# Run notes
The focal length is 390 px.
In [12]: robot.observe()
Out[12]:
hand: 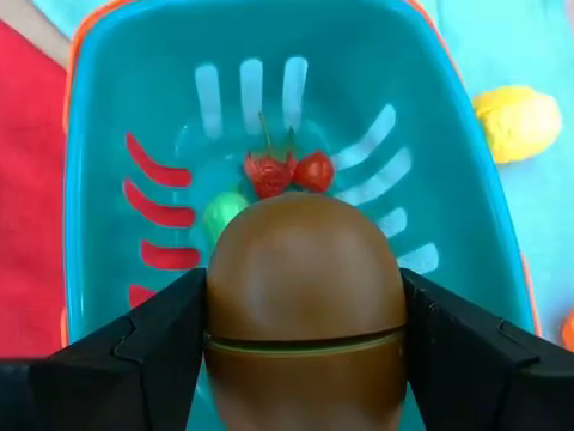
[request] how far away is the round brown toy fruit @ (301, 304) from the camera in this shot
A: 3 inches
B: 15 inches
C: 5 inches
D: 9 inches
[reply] A
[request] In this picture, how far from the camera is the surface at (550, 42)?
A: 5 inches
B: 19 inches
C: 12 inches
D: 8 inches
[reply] C
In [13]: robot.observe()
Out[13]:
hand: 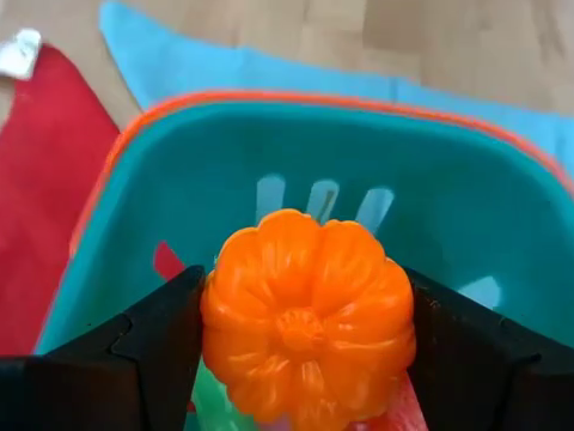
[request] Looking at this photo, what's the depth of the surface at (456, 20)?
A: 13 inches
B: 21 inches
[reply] A
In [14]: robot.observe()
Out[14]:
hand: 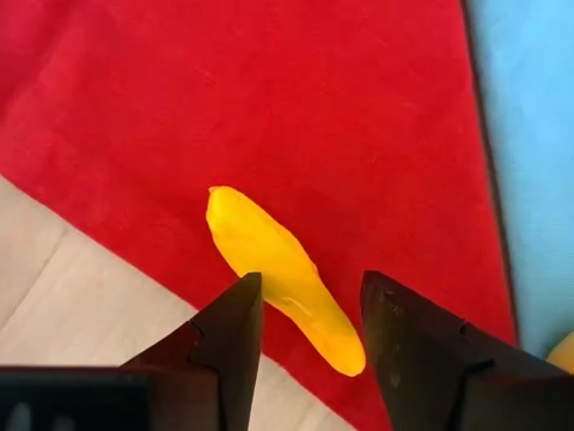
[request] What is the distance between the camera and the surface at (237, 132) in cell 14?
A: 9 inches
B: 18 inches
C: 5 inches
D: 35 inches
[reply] C
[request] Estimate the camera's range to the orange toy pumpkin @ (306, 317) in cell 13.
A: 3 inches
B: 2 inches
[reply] A
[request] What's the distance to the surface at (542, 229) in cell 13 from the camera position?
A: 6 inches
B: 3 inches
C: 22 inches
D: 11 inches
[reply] A
